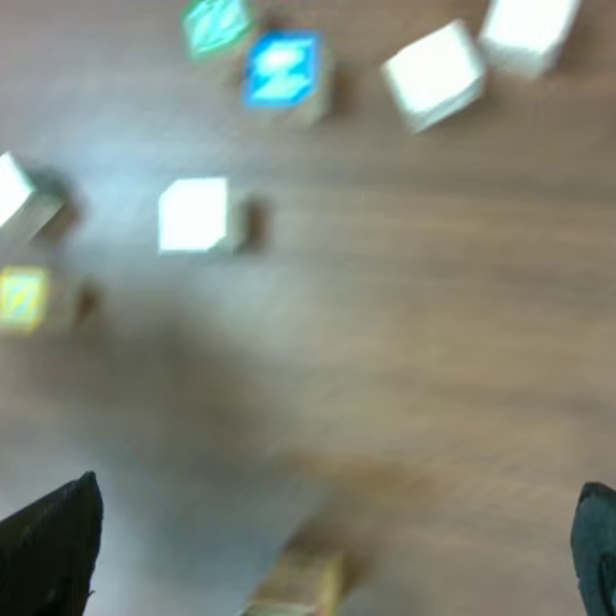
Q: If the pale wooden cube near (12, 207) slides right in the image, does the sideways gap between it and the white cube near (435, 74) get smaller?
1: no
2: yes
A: 2
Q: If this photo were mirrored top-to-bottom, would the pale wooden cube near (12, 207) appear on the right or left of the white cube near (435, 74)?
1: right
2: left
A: 2
